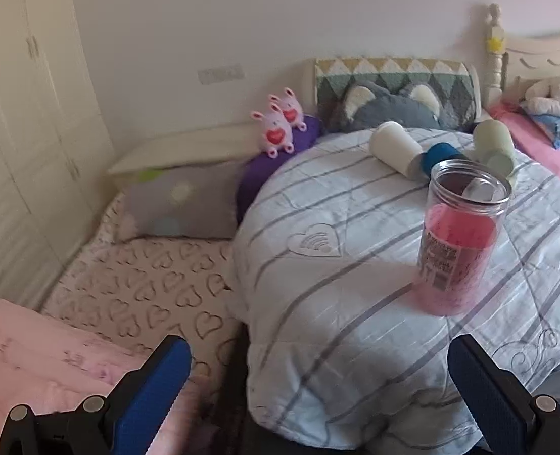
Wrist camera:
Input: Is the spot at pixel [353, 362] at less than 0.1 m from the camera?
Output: Nope.
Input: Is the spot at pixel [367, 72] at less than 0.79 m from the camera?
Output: Nope.
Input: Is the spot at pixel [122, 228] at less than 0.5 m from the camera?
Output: Nope.
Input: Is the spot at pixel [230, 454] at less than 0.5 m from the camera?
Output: Nope.
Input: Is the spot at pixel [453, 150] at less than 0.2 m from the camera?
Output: Nope.
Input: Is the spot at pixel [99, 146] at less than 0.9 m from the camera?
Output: Nope.
